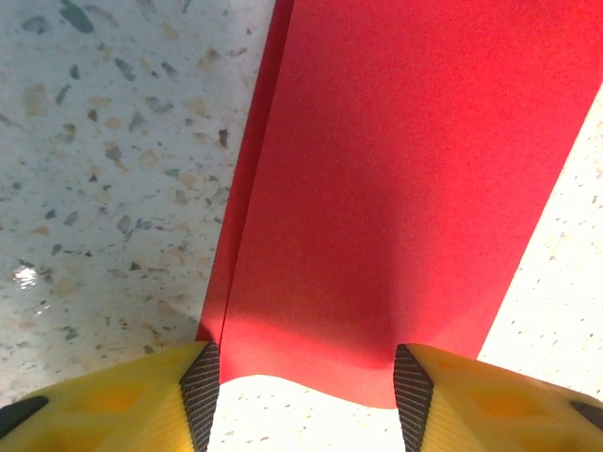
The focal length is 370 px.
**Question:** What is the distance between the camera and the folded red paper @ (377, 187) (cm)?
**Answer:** Approximately 9.1 cm

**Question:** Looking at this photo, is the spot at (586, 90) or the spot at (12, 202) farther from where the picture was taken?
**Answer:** The spot at (586, 90)

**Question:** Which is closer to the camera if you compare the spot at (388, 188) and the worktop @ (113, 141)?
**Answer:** The worktop @ (113, 141)

